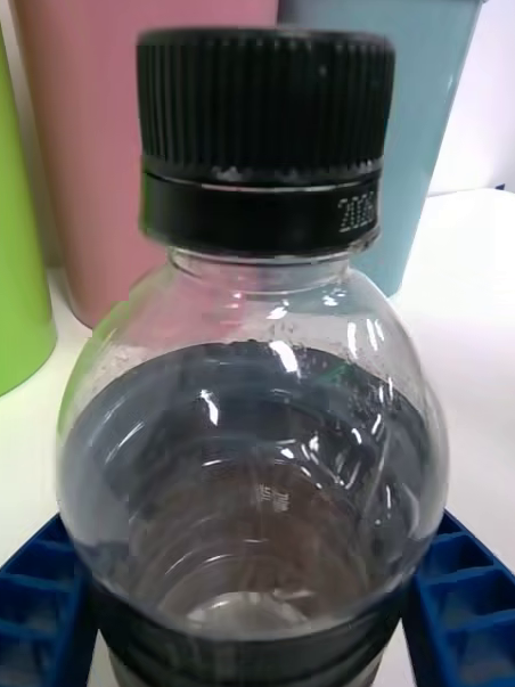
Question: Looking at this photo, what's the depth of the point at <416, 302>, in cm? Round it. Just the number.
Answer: 40

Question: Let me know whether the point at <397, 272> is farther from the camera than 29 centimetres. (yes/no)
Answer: yes

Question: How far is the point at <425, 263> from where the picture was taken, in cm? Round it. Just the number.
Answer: 47

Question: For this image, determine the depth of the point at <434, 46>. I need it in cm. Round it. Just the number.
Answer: 28

